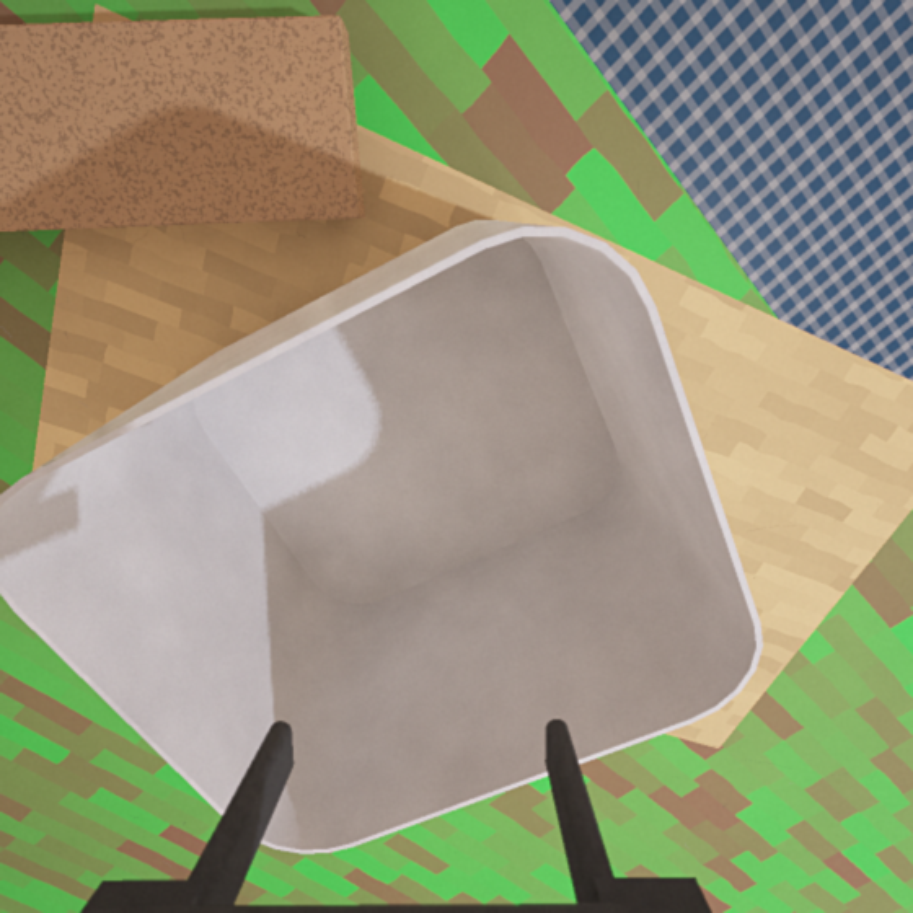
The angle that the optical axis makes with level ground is 67 deg.
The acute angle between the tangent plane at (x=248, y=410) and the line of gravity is 90 deg.
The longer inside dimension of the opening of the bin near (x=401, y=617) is 187 mm.
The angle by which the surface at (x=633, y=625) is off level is 90 deg.
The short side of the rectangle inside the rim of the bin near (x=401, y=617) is 164 mm.
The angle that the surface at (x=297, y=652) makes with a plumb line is 0 deg.
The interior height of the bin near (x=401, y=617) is 141 mm.
